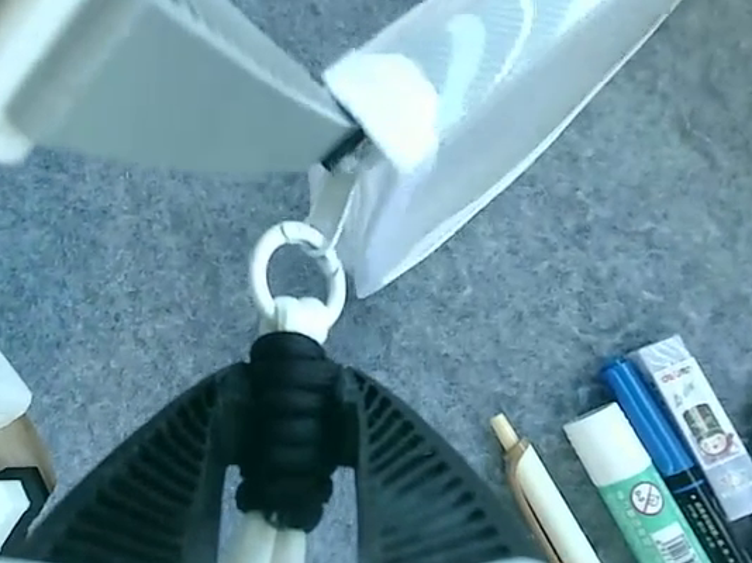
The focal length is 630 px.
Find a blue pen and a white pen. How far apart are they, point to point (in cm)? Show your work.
Blue pen: pixel (655, 431), depth ≈ 21.1 cm
White pen: pixel (558, 532), depth ≈ 20.6 cm
Gap across the image ≈ 4.6 cm
Depth gap = 21.1 - 20.6 = 0.5 cm
Distance = sqrt(gap across the image^2 + depth gap^2) = sqrt(4.6^2 + 0.5^2) = 4.6 cm
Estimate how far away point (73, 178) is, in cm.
24.8
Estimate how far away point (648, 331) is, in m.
0.234
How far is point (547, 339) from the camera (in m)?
0.232
